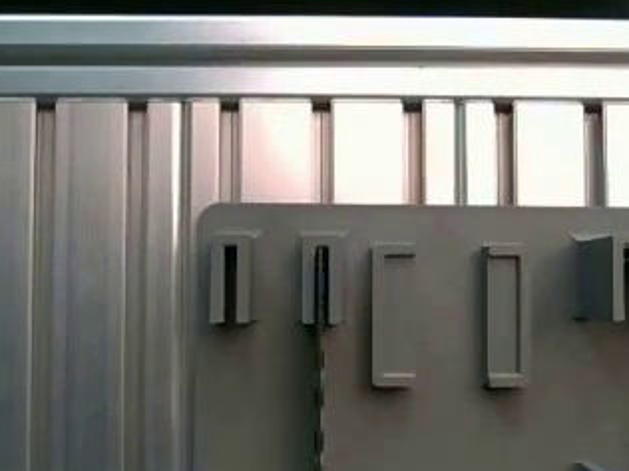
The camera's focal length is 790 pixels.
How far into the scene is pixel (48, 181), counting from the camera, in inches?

13.4

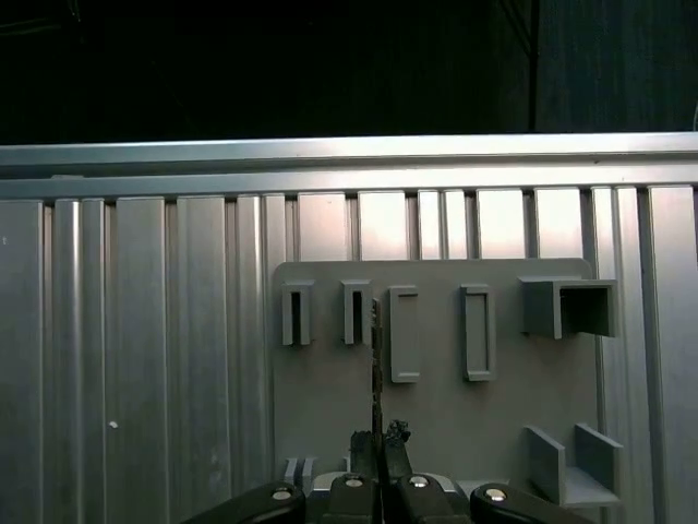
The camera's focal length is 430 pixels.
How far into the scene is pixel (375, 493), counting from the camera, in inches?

4.6

